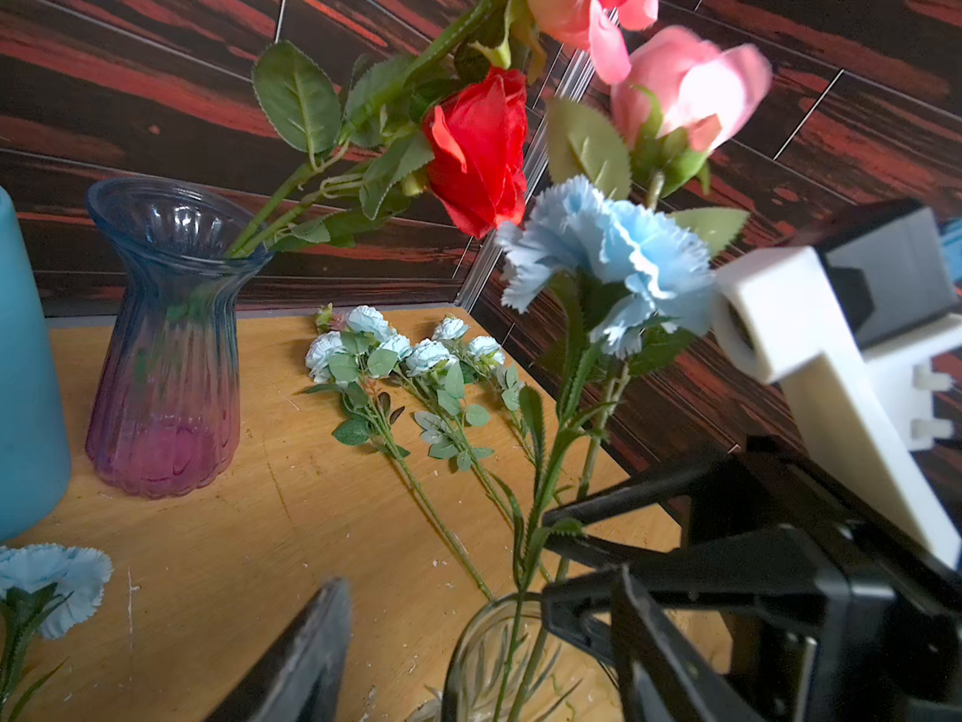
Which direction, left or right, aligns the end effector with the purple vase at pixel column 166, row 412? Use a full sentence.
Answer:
In this image, the purple vase at pixel column 166, row 412 sits on the gripper's left.
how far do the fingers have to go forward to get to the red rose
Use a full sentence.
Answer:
Moving straight along its axis, the tool tip reaches the level of the red rose after 0.134 m.
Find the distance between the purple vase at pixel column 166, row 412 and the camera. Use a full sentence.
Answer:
From where the picture was taken, the purple vase at pixel column 166, row 412 is about 0.292 m away.
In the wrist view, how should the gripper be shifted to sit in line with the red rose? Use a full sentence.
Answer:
Lining up the fingers on the red rose means moving them 0.003 m to the right and 0.095 m up.
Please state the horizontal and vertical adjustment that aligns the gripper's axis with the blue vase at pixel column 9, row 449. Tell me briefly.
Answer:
Move 0.270 m to the left and 0.060 m down.
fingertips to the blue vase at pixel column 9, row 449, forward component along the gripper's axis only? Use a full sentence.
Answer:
The remaining forward travel before the fingers are even with the blue vase at pixel column 9, row 449 is 0.128 m.
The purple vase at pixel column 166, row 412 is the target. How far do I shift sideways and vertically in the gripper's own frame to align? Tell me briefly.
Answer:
You'd move 0.220 m to the left and 0.072 m down.
